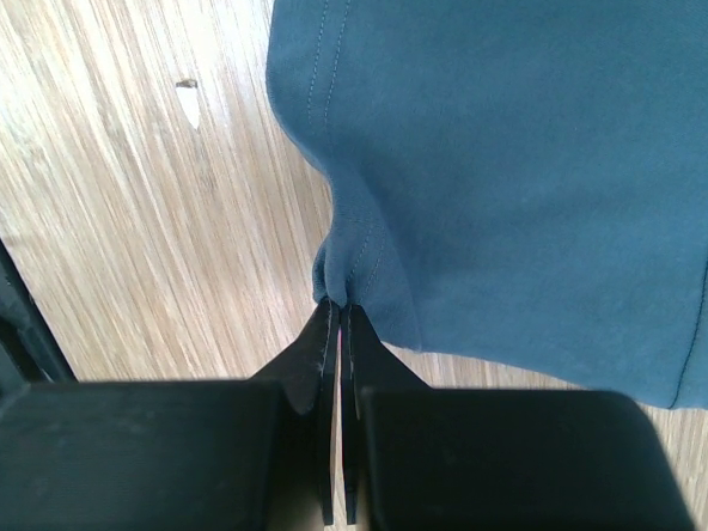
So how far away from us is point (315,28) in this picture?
148 millimeters
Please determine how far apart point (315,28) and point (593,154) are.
105 millimeters
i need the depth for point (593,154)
163 millimeters
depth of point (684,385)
200 millimeters
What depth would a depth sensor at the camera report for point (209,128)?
165 millimeters
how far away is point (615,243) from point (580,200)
23 millimeters
